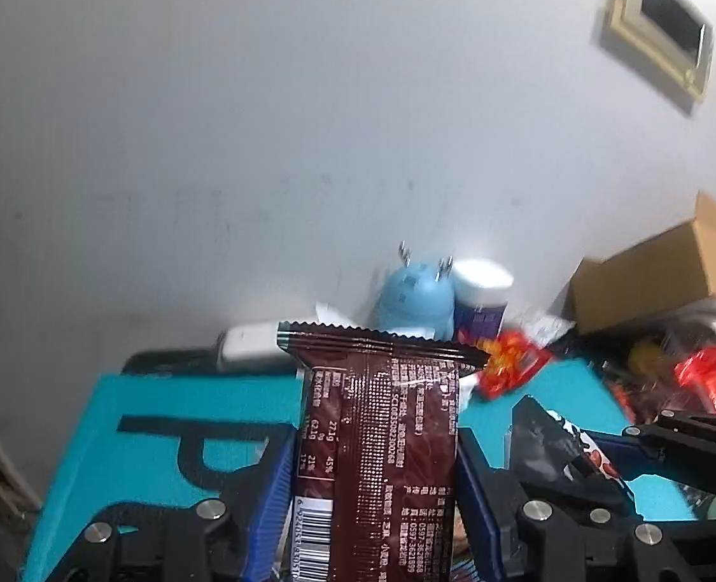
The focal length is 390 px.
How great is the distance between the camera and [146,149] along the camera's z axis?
358 millimetres

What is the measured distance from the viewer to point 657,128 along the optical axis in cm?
42.3

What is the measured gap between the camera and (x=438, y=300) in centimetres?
41.7

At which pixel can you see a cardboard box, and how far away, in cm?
(672, 279), 33.6 cm

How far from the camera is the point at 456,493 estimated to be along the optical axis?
0.097 metres

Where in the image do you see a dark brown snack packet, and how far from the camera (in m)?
[379,470], 0.097 m

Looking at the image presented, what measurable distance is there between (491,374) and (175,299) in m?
0.376

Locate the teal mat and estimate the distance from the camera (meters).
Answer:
[149, 402], 0.354 meters

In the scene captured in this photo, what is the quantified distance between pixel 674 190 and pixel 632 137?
0.483 ft

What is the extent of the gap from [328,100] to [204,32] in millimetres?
155

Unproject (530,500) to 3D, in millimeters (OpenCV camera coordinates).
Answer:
(41, 48, 75)

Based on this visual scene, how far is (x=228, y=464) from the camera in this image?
0.299 m

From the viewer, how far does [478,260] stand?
47.8 cm

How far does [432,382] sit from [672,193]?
64.7 cm

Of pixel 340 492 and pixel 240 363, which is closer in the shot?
pixel 340 492

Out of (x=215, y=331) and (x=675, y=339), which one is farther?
(x=215, y=331)

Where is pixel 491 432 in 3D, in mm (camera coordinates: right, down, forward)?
(130, 136, 347)

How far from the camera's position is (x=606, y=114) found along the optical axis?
0.410 meters

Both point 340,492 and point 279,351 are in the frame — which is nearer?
point 340,492

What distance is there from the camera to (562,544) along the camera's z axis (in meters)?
0.058
